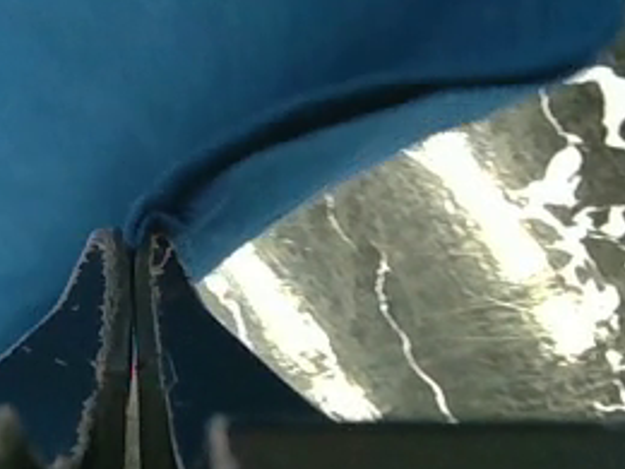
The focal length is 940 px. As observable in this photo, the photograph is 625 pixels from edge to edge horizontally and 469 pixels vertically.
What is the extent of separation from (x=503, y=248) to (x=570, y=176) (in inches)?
1.10

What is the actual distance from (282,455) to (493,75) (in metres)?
0.213

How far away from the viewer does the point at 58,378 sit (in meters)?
0.088

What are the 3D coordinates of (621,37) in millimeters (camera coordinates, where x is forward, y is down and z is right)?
(228, -46, 70)

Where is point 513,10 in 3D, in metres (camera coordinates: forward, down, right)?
(0.229, -0.053, 0.047)

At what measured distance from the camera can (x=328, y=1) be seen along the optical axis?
0.791 feet

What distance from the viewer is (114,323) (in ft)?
0.344

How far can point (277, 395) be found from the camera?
0.291 ft

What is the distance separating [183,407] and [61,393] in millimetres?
11

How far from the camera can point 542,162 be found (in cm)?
25.0

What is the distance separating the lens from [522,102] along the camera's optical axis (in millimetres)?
244

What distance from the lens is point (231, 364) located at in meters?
0.094

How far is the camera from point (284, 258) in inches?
11.54

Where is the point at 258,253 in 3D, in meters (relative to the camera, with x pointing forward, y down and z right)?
(0.296, 0.006, -0.017)

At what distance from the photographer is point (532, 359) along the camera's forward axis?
0.279m

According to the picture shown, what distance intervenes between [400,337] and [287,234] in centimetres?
4.5

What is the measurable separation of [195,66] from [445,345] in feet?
0.355

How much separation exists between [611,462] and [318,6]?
0.712 feet
